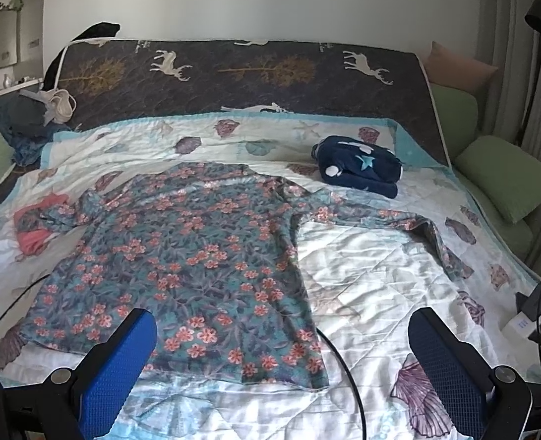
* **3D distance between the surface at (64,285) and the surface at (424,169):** 1.159 m
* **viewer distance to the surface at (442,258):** 0.472 m
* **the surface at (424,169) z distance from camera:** 1.052 m
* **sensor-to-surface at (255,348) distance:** 0.311 m
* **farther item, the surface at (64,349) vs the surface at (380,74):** the surface at (380,74)
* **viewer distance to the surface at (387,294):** 0.394 m
